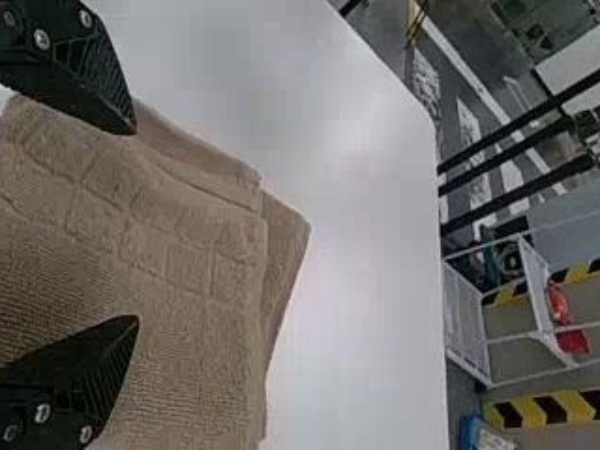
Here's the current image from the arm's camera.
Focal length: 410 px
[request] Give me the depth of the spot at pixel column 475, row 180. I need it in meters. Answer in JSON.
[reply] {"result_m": 3.505}
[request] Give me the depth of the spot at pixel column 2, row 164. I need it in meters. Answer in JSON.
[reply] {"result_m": 0.209}
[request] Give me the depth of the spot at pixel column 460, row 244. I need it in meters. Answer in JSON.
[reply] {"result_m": 2.665}
